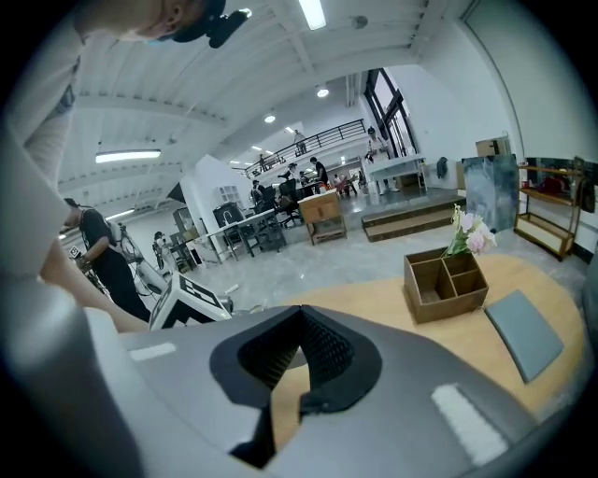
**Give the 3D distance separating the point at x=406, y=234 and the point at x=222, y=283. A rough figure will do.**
about 9 ft

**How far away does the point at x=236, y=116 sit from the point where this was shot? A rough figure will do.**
about 7 ft

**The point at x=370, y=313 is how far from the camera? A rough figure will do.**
about 1 ft

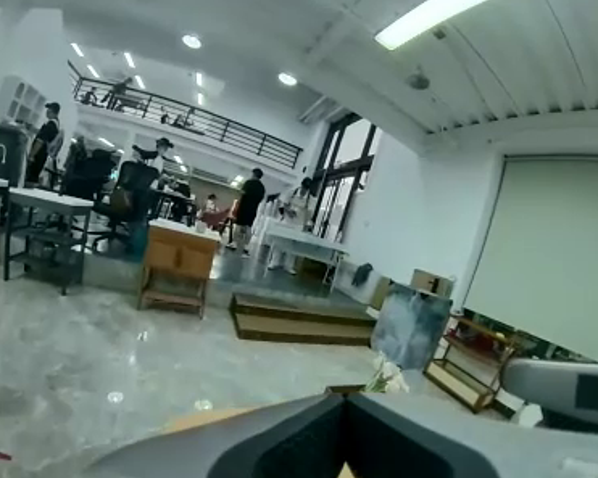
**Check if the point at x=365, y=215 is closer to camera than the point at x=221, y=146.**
yes

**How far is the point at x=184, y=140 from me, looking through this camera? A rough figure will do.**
about 20 ft

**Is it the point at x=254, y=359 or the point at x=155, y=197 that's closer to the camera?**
the point at x=254, y=359

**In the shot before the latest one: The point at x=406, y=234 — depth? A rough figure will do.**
about 5 ft

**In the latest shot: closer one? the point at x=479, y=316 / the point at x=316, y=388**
the point at x=316, y=388

